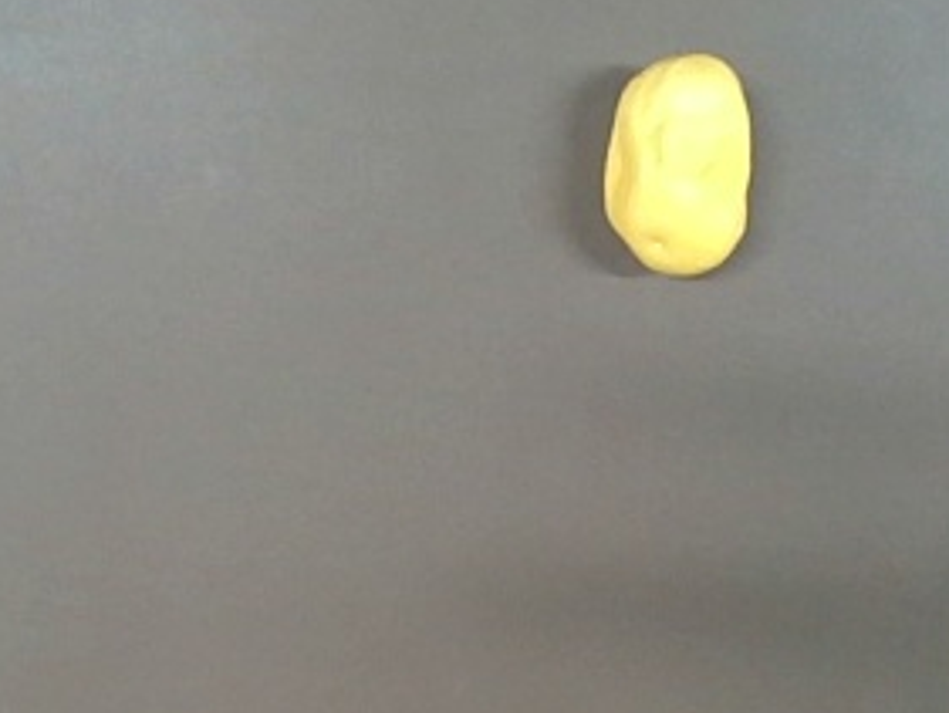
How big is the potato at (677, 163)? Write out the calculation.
True span ≈ 8.7 cm
Opposite edges: (677, 55), (677, 275)
Apparent span = 275 - 55 = 220 px
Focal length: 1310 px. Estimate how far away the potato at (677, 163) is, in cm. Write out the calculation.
Depth = focal length × true span / apparent span = 1310 × 8.7 / 220 = 51.8 cm
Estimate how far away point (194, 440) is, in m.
0.595
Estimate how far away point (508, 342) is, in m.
0.580
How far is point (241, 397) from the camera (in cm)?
59.0
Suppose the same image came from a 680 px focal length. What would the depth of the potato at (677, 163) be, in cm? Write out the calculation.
Depth = focal length × true span / apparent span = 680 × 8.7 / 220 = 26.9 cm
